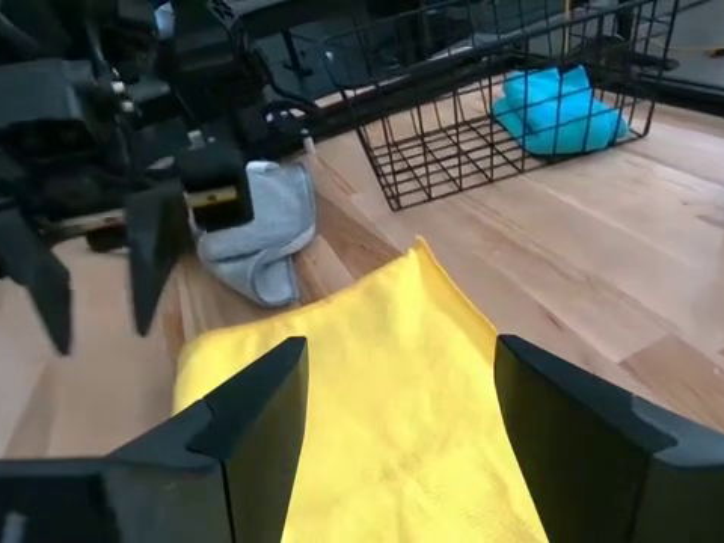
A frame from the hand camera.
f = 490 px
Which one is more in the foreground, point <572, 210> or point <632, 145>?
Answer: That's point <572, 210>.
Which is farther away in this picture, point <604, 359> or point <444, 171>?
Answer: Probably point <444, 171>.
What's the distance between point <604, 359> and point <563, 486>, in centimetres?
Answer: 20.6 cm
Report the depth value at point <398, 127>. In centimetres, please.
Answer: Close to 59.4 cm.
Range to point <165, 326>, in centimetres?
Answer: It's roughly 37.8 cm from the lens.
What is the distance between the camera and point <563, 486>, in centimetres?
Answer: That's 7.7 cm.
Point <444, 171> from point <165, 326>, distance, in centimetres?
Answer: Around 28.9 cm.
